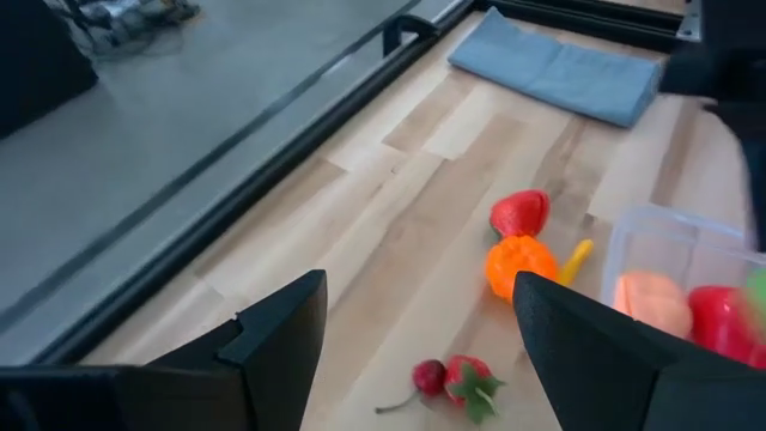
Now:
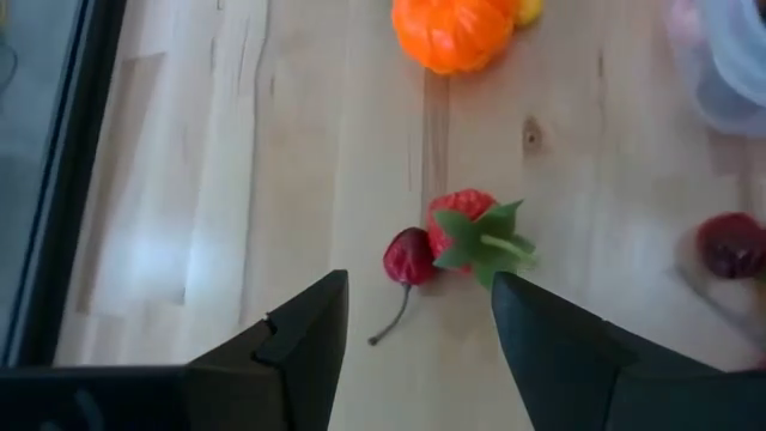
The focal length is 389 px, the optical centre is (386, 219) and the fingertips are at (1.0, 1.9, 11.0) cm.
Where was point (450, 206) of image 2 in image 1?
[471, 363]
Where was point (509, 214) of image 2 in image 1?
[495, 386]
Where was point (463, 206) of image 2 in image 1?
[477, 367]
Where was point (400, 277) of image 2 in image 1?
[420, 382]
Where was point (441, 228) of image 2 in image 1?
[459, 370]
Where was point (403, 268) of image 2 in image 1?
[424, 379]
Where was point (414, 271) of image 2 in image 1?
[430, 384]
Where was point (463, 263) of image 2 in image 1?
[460, 396]
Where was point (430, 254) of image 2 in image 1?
[443, 380]
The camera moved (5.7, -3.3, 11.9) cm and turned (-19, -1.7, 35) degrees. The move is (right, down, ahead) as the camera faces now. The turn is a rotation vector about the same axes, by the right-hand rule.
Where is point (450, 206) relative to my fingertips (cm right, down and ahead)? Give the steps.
In image 1: (471, 363)
Lens distortion: small
Corrected for the turn = (471, 363) rotated by (19, 1.7, -35) degrees = (507, 162)
Disparity in x = 507 - 450 = 57 px
Pixels from centre = 507 - 386 = 121 px
Depth = (focal length * move right - pixels from centre * move ahead) / disparity = (389 * 5.7 - 121 * 11.9) / 57 = (2217.3 - 1439.9) / 57 = 777.4 / 57 = 13.6 cm
Right of the camera = (x - centre x) * depth / focal length = (450 - 386) * 13.6 / 389 = 2.2 cm
Down from the camera = (y - centre y) * depth / focal length = (206 - 219) * 13.6 / 389 = -0.5 cm
From the fingertips = (right, down, depth) - fingertips = (2.2, -0.5, 13.6) - (1.0, 1.9, 11.0) = (1.2, -2.4, 2.6) cm
Would the fingertips close on that exact spot? no
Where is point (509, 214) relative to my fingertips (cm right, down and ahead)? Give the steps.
In image 1: (495, 386)
Lens distortion: small
Corrected for the turn = (495, 386) rotated by (19, 1.7, -35) degrees = (537, 166)
Disparity in y = 166 - 214 = -48 px
Pixels from centre = 166 - 219 = -53 px
Depth = (focal length * move down - pixels from centre * move ahead) / disparity = (389 * (-3.3) - (-53) * 11.9) / (-48) = (-1283.7 - (-630.7)) / (-48) = -653 / (-48) = 13.6 cm
Right of the camera = (x - centre x) * depth / focal length = (509 - 386) * 13.6 / 389 = 4.3 cm
Down from the camera = (y - centre y) * depth / focal length = (214 - 219) * 13.6 / 389 = -0.2 cm
From the fingertips = (right, down, depth) - fingertips = (4.3, -0.2, 13.6) - (1.0, 1.9, 11.0) = (3.3, -2.1, 2.6) cm
Would the fingertips close on that exact spot? no
